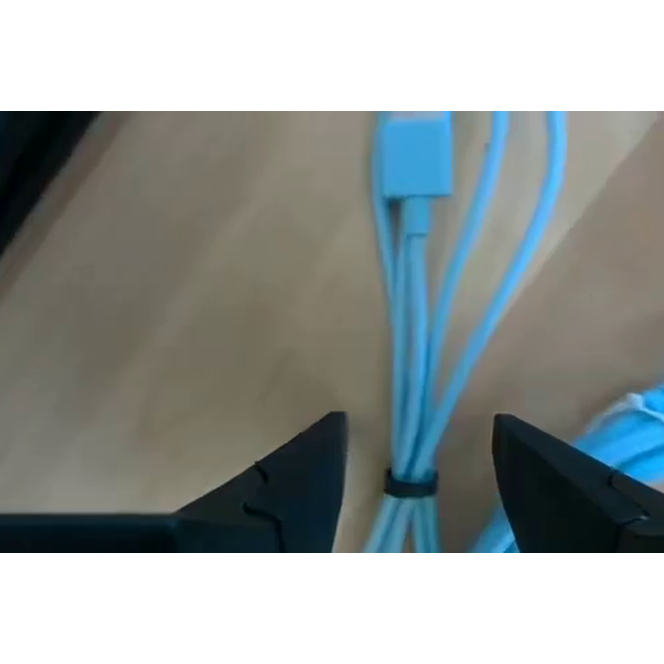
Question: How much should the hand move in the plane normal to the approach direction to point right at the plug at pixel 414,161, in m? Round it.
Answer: left: 0.00 / up: 0.06

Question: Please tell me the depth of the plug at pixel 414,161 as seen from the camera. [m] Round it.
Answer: 0.09

